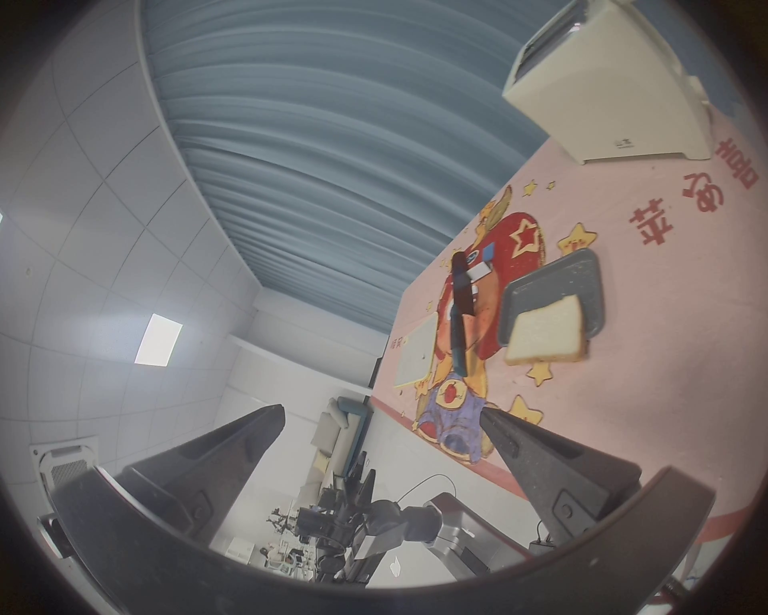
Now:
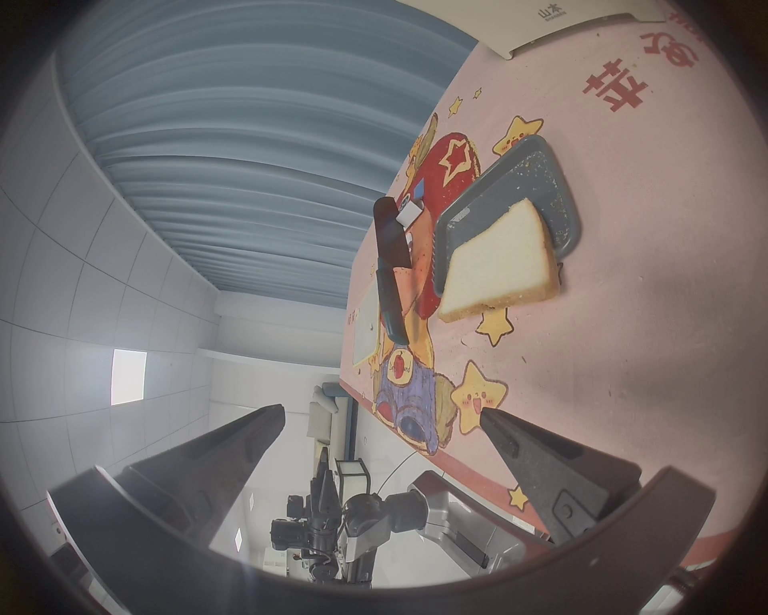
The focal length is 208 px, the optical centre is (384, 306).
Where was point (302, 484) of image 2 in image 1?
[292, 489]
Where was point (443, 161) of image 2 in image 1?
[514, 235]
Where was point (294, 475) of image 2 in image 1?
[289, 475]
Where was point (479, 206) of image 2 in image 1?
[540, 285]
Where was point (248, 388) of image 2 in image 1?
[266, 384]
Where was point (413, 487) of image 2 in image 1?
[430, 503]
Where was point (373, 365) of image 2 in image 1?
[420, 389]
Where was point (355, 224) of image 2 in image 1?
[408, 255]
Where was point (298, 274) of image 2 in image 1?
[341, 289]
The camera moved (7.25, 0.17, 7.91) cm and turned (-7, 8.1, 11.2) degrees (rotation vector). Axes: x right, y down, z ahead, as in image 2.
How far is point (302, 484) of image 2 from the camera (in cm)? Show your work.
Same point in image 1: (292, 489)
Lens distortion: too large to triangulate
Estimated depth ≈ 311.6 cm
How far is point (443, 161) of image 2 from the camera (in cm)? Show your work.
Same point in image 1: (514, 235)
Lens distortion: too large to triangulate
Estimated depth ≈ 26.7 cm
